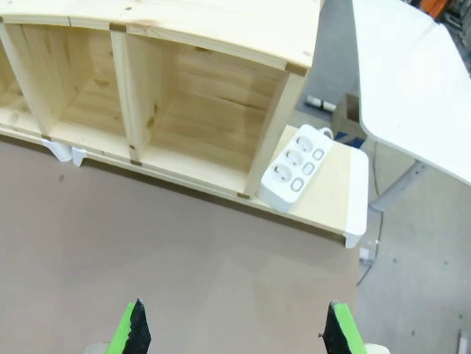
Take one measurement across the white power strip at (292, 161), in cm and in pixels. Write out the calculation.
True span ≈ 7.0 cm
Endpoints: (280, 153), (312, 176)
Span in the image = √((312 − 280)² + (176 − 153)²) = 39 px
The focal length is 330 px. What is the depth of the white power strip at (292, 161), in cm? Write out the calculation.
Distance from the camera = focal length × true span / span in the image = 330 × 7.0 / 39 = 59.2 cm
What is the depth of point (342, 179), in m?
0.601
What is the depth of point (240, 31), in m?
0.298
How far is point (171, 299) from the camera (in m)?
0.515
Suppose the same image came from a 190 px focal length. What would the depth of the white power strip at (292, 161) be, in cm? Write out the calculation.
Distance from the camera = focal length × true span / span in the image = 190 × 7.0 / 39 = 34.1 cm
